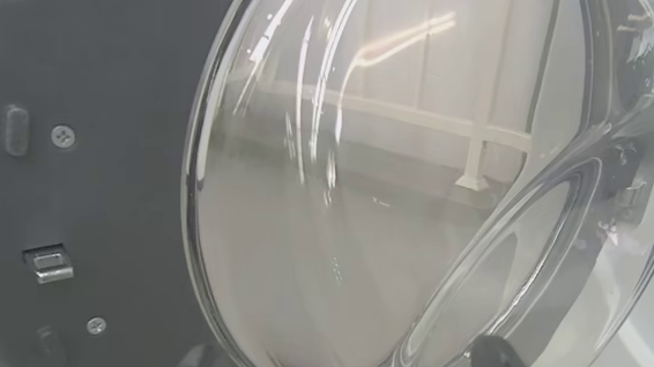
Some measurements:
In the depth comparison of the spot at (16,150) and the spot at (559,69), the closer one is the spot at (16,150).
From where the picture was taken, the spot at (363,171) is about 24.1 centimeters away.
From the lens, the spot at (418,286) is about 26.3 centimeters away.
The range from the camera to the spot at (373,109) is 23.9 centimeters.
